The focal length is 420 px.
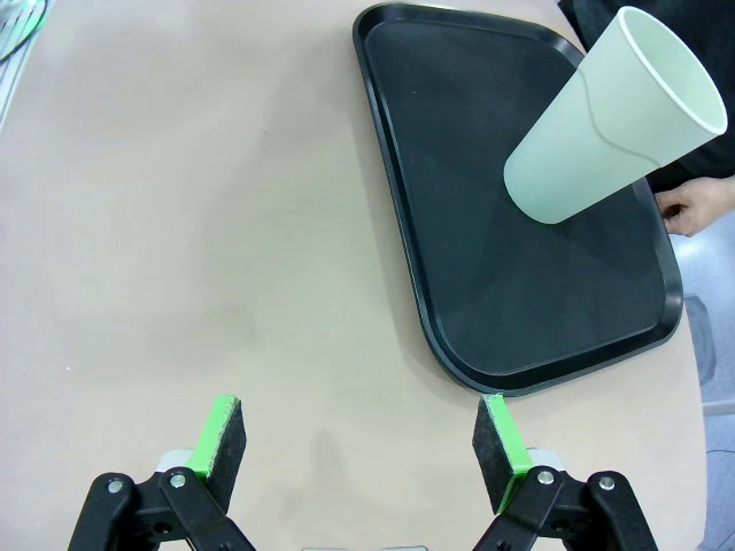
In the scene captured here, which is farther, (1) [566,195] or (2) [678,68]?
(1) [566,195]

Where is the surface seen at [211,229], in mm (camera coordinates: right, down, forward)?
(-102, -37, 254)

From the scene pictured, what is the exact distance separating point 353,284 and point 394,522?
154mm

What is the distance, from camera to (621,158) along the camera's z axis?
0.198m

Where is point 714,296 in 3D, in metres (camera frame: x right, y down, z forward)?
(1.660, 0.054, 1.498)

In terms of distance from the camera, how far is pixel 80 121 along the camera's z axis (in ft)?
0.831

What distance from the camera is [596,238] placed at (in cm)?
30.9

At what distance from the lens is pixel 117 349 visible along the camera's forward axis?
223mm

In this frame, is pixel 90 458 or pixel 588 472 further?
pixel 588 472

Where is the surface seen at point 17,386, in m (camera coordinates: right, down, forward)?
(-0.236, 0.067, 0.199)

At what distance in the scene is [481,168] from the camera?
301 millimetres

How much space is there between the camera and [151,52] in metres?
0.280

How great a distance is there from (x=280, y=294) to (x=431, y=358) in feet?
0.337

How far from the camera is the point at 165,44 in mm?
284

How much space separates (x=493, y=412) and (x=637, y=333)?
0.259m

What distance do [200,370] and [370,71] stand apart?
0.825ft

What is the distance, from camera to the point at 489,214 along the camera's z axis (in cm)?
29.2

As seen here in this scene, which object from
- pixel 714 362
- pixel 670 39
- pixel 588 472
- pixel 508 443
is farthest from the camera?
pixel 714 362

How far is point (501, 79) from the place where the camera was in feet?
1.105

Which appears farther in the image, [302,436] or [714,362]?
[714,362]

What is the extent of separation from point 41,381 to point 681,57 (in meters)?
0.453

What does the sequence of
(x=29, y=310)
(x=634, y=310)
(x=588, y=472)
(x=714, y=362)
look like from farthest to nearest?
1. (x=714, y=362)
2. (x=634, y=310)
3. (x=588, y=472)
4. (x=29, y=310)

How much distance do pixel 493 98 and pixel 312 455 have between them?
1.032ft
